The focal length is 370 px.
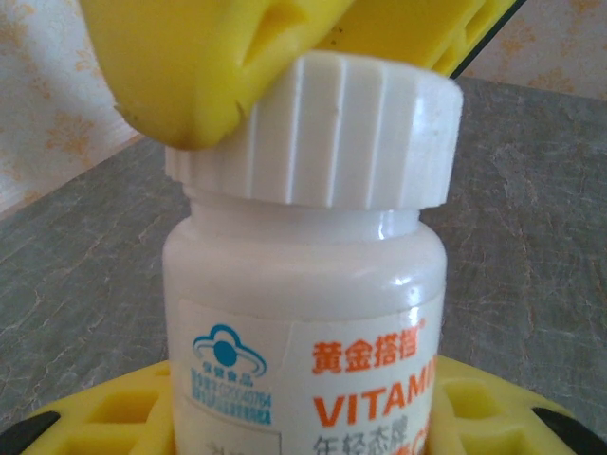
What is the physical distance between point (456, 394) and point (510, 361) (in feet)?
0.681

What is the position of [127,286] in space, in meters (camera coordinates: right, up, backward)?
(-0.143, -0.049, -0.310)

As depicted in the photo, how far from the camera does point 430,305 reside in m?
0.054

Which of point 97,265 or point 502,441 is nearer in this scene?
point 502,441

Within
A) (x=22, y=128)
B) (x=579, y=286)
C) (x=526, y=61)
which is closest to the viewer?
(x=579, y=286)

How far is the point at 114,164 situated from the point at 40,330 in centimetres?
22.4

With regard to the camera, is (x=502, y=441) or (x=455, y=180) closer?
(x=502, y=441)

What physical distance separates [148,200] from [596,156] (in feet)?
1.539

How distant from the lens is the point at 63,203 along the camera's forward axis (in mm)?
399

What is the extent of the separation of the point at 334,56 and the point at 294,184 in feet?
0.049

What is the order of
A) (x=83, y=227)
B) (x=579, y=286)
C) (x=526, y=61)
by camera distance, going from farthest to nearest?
(x=526, y=61)
(x=83, y=227)
(x=579, y=286)

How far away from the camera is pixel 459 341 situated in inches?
9.93

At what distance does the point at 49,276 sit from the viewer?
32.5 centimetres

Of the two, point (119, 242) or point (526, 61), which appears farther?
point (526, 61)

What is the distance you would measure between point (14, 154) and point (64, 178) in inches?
2.13

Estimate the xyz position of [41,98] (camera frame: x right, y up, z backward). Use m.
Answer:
(-0.277, 0.140, -0.397)

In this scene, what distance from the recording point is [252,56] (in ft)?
0.128

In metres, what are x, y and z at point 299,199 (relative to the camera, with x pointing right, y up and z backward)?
(0.000, 0.004, -0.046)

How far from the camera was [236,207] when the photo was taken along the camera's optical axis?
5.0 centimetres

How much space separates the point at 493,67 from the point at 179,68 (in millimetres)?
672

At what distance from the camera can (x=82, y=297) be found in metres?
0.305

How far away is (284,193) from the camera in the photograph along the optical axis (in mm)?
45

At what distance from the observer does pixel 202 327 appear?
5.1cm
